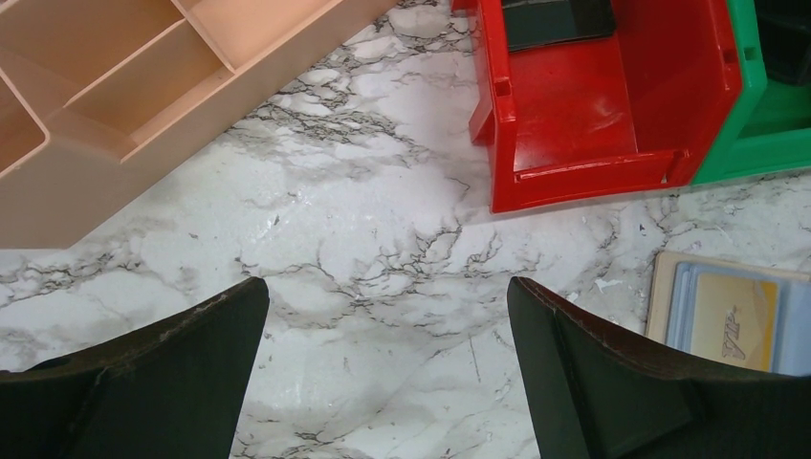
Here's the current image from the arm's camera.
Tell me the sideways distance I'd have to cover to line up with the green bin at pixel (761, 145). (Unit: cm) Number only. Count left as positive.
=> -21.0
what's the forward distance to the green bin from the fingertips along the gripper's pointing direction
(Unit: cm) Number only.
=> 10.7
